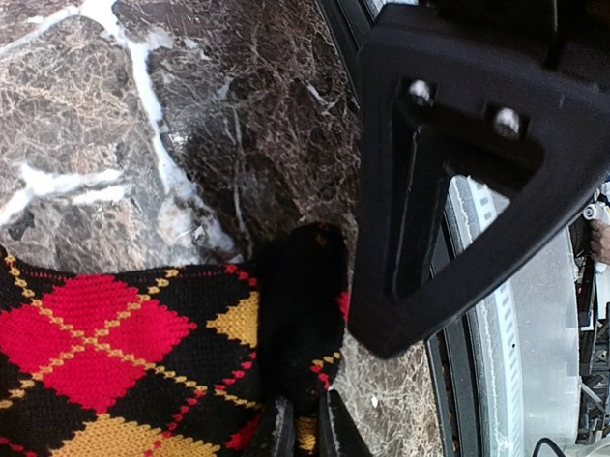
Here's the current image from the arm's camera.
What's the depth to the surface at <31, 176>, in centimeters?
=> 7 centimetres
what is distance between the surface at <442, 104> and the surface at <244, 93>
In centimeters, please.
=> 7 centimetres
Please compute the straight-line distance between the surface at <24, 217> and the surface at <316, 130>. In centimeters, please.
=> 11 centimetres
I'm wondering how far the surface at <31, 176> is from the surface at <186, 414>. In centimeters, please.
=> 8 centimetres
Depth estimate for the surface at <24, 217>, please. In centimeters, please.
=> 6 centimetres
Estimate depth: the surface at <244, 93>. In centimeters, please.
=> 11 centimetres
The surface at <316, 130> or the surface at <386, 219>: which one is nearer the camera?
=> the surface at <386, 219>
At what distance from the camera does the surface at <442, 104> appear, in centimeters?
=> 7 centimetres
